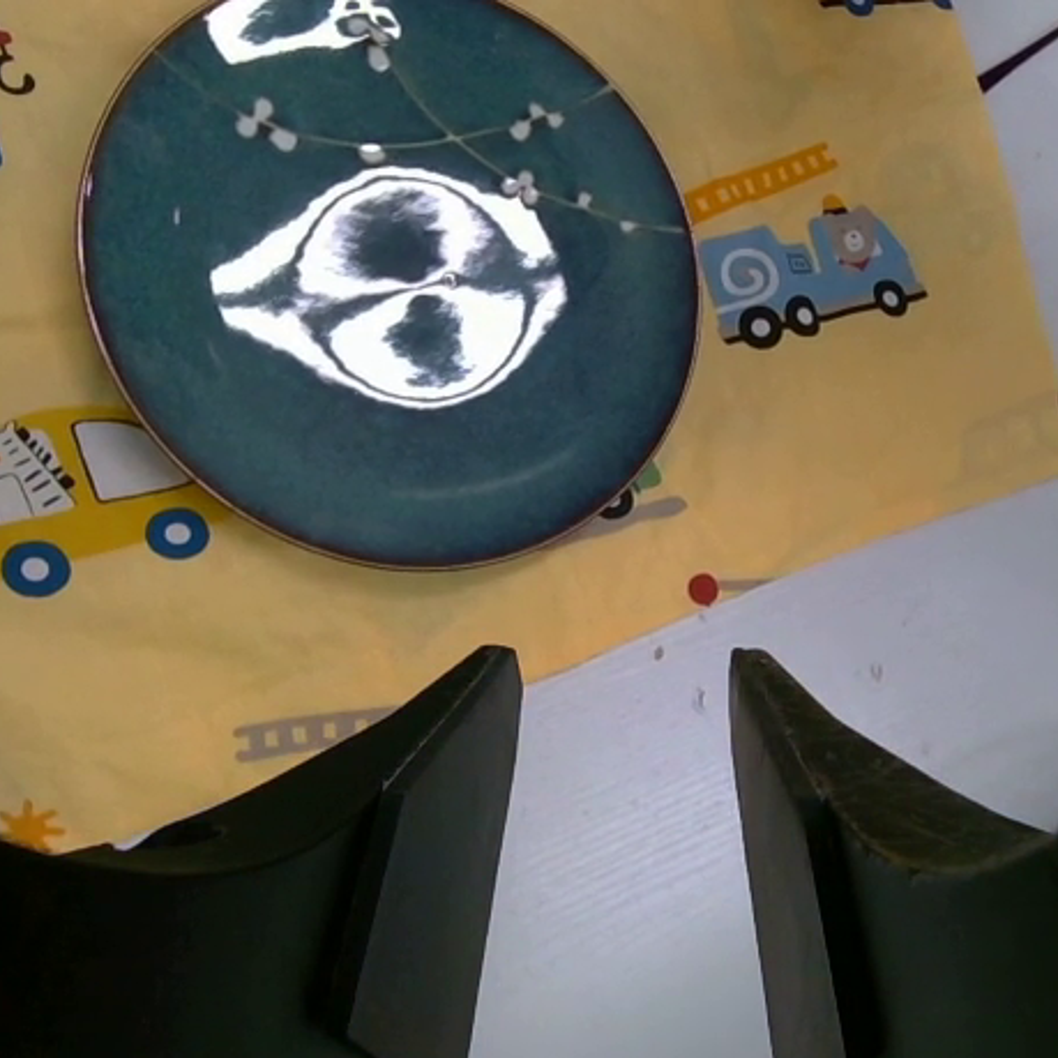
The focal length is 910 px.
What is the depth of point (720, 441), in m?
0.39
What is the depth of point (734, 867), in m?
0.39
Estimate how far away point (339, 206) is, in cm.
32.6
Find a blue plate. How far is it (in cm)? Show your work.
Position in the image: (388, 252)
Edges: (86, 284), (697, 284)
Apparent size = 697 − 86 = 611 px
Real size ≈ 21.2 cm
Depth = focal length × real size ÷ apparent size = 910 × 21.2 ÷ 611 = 31.6 cm
